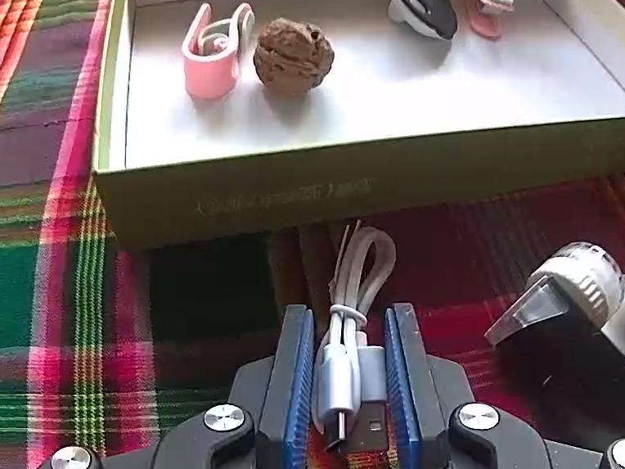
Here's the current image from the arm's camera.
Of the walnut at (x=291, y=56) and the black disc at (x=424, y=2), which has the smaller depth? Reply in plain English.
That's the walnut.

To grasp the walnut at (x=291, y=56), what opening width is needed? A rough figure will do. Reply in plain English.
About 3 centimetres across.

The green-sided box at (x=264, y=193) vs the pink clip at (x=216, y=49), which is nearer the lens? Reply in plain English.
Looks like the green-sided box.

